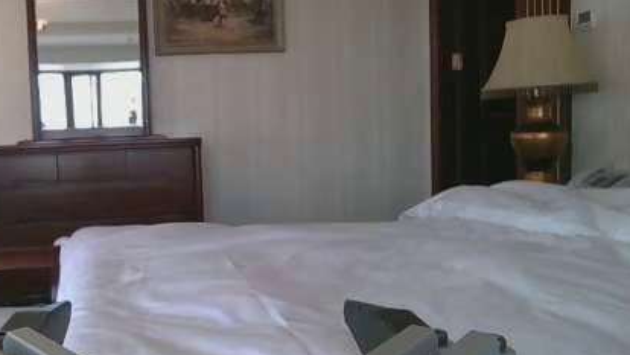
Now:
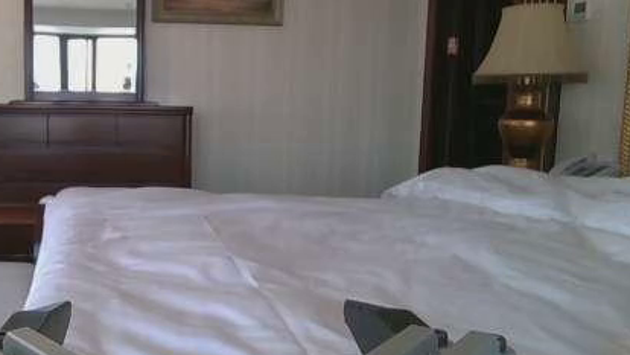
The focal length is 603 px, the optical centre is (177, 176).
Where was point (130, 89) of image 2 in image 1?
[136, 122]
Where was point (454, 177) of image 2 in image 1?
[472, 195]
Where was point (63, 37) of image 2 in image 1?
[67, 74]
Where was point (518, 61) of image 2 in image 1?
[525, 74]
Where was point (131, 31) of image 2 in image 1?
[135, 64]
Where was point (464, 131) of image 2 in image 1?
[476, 146]
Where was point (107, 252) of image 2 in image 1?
[128, 295]
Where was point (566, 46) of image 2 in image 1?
[574, 56]
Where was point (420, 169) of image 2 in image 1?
[434, 189]
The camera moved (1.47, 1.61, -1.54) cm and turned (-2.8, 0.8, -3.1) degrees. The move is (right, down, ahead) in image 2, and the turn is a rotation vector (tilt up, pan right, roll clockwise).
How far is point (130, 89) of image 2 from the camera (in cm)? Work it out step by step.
In image 1: (136, 122)
Lens distortion: small
Without the rotation = (136, 122) rotated by (2.8, -0.8, 3.1) degrees = (131, 90)
Parallax in x = 131 - 130 = 1 px, too small to triangulate
Estimated depth ~ 356.6 cm
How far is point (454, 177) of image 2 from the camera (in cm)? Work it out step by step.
In image 1: (472, 195)
Lens distortion: small
Without the rotation = (472, 195) rotated by (2.8, -0.8, 3.1) degrees = (461, 181)
Parallax in x = 461 - 454 = 7 px, too small to triangulate
Estimated depth ~ 182.9 cm
